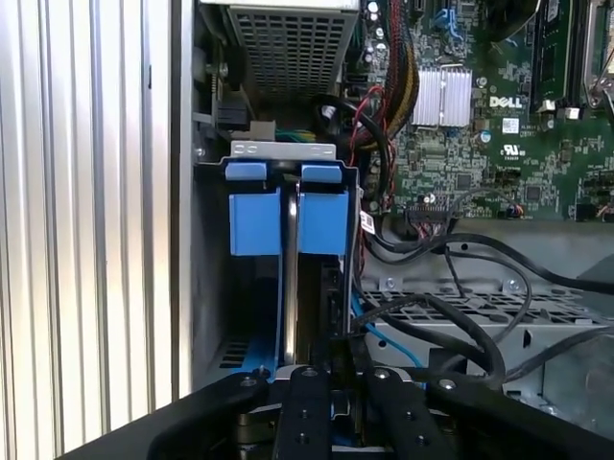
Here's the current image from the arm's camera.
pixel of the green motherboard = <480, 126>
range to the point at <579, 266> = 32.6 cm
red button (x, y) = no red button in view
